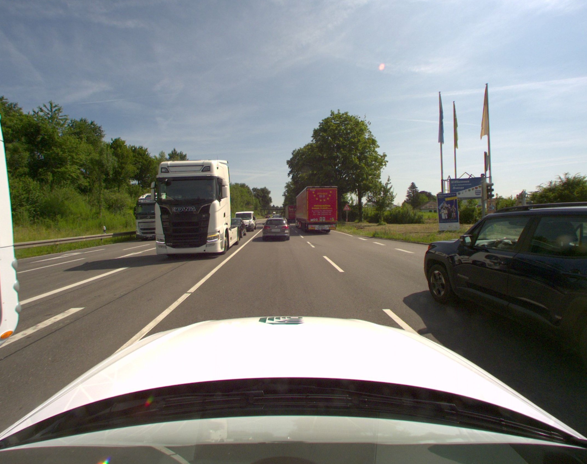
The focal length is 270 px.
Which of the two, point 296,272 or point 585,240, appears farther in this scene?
point 296,272

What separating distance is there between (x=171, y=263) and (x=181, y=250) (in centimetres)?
82

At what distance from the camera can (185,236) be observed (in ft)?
31.3

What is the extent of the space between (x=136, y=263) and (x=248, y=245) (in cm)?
575

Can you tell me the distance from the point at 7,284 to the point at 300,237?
17.4 meters

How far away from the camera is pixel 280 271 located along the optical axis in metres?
7.51

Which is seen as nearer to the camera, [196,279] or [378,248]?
[196,279]

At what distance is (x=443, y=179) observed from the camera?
22512mm

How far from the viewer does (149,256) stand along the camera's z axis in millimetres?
10946

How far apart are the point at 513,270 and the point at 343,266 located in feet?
16.3

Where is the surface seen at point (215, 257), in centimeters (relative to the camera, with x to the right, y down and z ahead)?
(-298, 95, 1000)

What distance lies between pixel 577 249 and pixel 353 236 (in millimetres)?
17201

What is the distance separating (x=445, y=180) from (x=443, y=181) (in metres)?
0.54

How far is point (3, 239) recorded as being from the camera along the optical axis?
2.17m

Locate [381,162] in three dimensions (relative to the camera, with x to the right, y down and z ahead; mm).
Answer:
(12229, -9772, 38064)

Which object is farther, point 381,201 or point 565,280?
point 381,201

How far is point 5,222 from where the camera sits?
2.18 metres

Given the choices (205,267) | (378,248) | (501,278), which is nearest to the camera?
(501,278)

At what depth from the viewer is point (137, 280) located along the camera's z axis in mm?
6449

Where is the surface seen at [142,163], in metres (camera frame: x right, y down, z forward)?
(-29.80, -13.29, 49.95)

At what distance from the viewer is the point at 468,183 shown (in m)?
22.1

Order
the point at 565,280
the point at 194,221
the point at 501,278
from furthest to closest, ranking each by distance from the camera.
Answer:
the point at 194,221 → the point at 501,278 → the point at 565,280

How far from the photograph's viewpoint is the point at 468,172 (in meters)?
22.0
